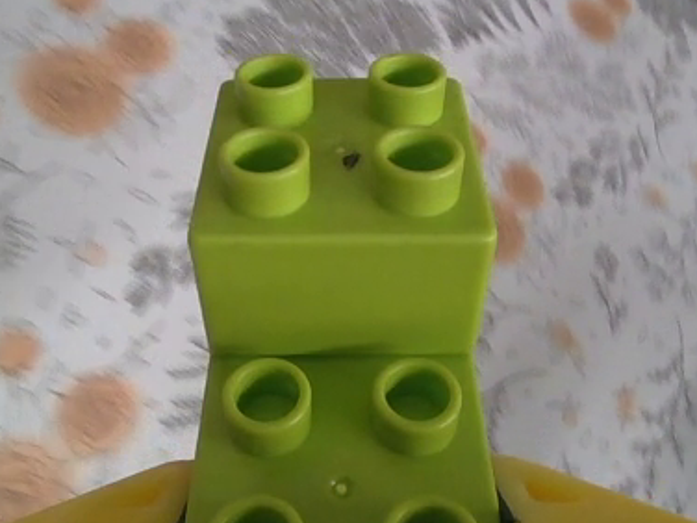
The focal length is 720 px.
The spot at <482, 255> and the spot at <95, 115>: which of them is farther from the lens?
A) the spot at <95, 115>
B) the spot at <482, 255>
A

The spot at <99, 184> and the spot at <15, 405>: which of them is farther from the lens?
A) the spot at <15, 405>
B) the spot at <99, 184>
B

The spot at <668, 375> and the spot at <6, 401>: which of them is farther from the lens?
A) the spot at <6, 401>
B) the spot at <668, 375>
B

